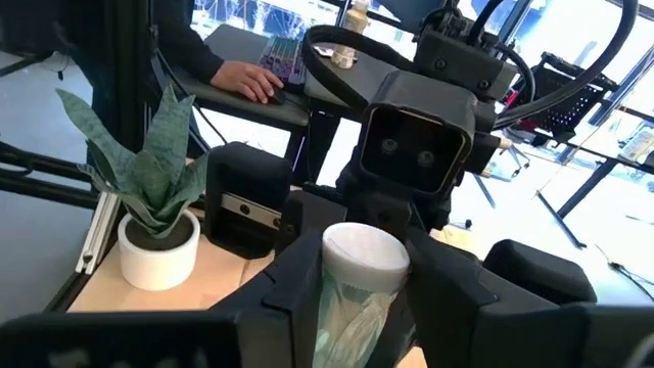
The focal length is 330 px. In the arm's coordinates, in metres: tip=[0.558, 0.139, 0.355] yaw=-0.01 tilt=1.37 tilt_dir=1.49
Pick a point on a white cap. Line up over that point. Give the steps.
White cap: at (364, 254)
Where the gripper would land: (365, 240)
Offset right in the image ≈ -0.004 m
Offset up in the image ≈ -0.014 m
Image right, in the arm's axes = (cos(yaw), sin(yaw)) = (cos(-0.01), sin(-0.01)) = (1.000, -0.010)
Image up, in the arm's axes = (-sin(yaw), cos(yaw)) = (0.010, 1.000)
Move = offset right × image right + offset up × image up = -0.004 × (1.000, -0.010) + (-0.014) × (0.010, 1.000) = (-0.004, -0.014) m
Target = tip + move = (0.558, 0.139) + (-0.004, -0.014) = (0.554, 0.125) m
Length of the move = √((-0.004)² + (-0.014)²) = 0.015 m
Already lined up (within 0.02 m)? 0.015 < 0.02, so yes
